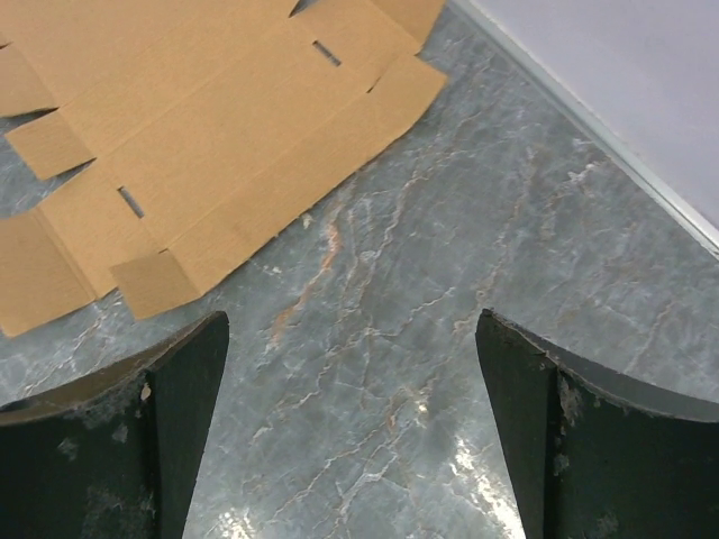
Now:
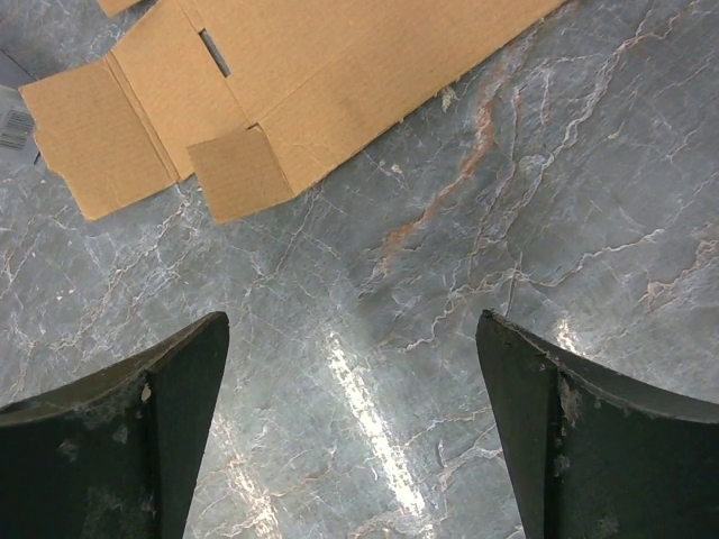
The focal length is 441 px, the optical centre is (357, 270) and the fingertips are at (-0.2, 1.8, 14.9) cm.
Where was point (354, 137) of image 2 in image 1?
[244, 250]
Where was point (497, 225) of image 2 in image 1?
[352, 299]
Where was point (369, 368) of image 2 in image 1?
[271, 427]
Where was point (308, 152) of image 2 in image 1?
[209, 263]
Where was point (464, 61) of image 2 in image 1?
[314, 195]
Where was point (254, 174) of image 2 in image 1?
[167, 283]
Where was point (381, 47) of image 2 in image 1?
[258, 191]
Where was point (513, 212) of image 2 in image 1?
[361, 289]
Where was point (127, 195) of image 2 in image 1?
[48, 313]
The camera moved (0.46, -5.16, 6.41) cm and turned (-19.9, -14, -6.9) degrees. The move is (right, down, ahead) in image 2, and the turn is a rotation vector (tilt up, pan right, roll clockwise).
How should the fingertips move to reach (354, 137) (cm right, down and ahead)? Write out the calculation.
In image 1: (244, 250)
Lens distortion: small
Corrected for the turn = (244, 250) rotated by (19.9, 14, 6.9) degrees = (363, 82)
Parallax in y = 82 - 137 = -55 px
Pixels from centre = 82 - 270 = -188 px
Depth = (focal length * move down - pixels from centre * move ahead) / parallax = (441 * (-5.16) - (-188) * 6.41) / (-55) = (-2275.56 - (-1205.08)) / (-55) = -1070.48 / (-55) = 19.5 cm
Right of the camera = (x - centre x) * depth / focal length = (354 - 357) * 19.5 / 441 = -0.1 cm
Down from the camera = (y - centre y) * depth / focal length = (137 - 270) * 19.5 / 441 = -5.9 cm
From the fingertips = (right, down, depth) - fingertips = (-0.1, -5.9, 19.5) - (-0.2, 1.8, 14.9) = (0.1, -7.7, 4.6) cm
If I closed now, would that point be between the fingertips? no
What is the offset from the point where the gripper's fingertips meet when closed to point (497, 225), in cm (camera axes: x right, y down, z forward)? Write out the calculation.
In image 1: (352, 299)
Lens distortion: small
Corrected for the turn = (352, 299) rotated by (19.9, 14, 6.9) degrees = (471, 147)
Parallax in y = 147 - 225 = -78 px
Pixels from centre = 147 - 270 = -123 px
Depth = (focal length * move down - pixels from centre * move ahead) / parallax = (441 * (-5.16) - (-123) * 6.41) / (-78) = (-2275.56 - (-788.43)) / (-78) = -1487.13 / (-78) = 19.1 cm
Right of the camera = (x - centre x) * depth / focal length = (497 - 357) * 19.1 / 441 = 6.1 cm
Down from the camera = (y - centre y) * depth / focal length = (225 - 270) * 19.1 / 441 = -1.9 cm
From the fingertips = (right, down, depth) - fingertips = (6.1, -1.9, 19.1) - (-0.2, 1.8, 14.9) = (6.3, -3.7, 4.2) cm
If I closed now, would that point be between the fingertips? no
